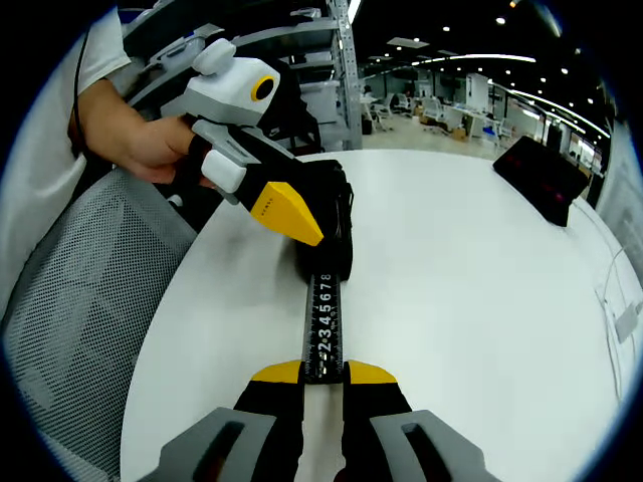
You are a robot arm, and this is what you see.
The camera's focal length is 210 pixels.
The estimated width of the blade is 0.02m.
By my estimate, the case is 0.17m from the camera.
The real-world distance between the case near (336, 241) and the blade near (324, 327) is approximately 0.07m.
